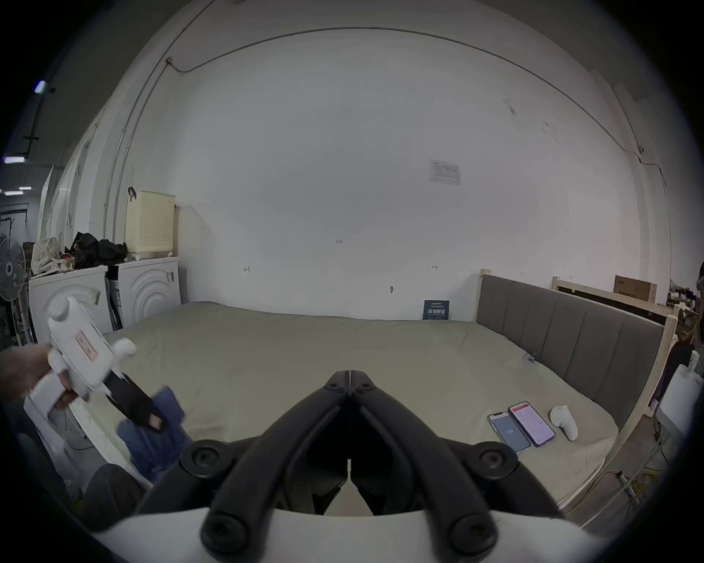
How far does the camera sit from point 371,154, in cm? 117.8 cm
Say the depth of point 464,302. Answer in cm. 128.3 cm
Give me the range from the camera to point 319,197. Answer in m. 1.234 m
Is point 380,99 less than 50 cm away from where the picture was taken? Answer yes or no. no
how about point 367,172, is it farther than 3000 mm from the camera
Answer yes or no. no
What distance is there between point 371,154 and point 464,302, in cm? 115.3 cm
